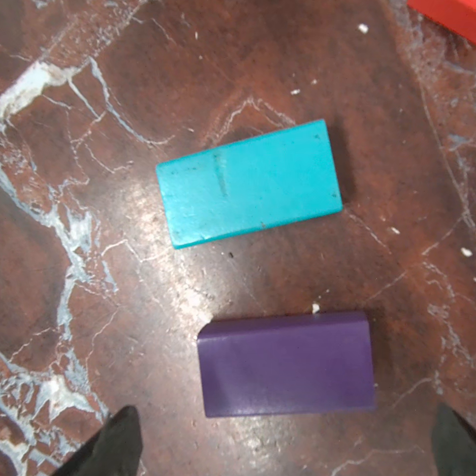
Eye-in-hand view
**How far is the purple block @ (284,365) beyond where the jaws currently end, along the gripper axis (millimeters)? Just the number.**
21

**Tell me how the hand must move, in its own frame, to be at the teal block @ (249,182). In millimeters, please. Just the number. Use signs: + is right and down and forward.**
[-13, -51, +45]

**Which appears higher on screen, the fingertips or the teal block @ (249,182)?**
the teal block @ (249,182)

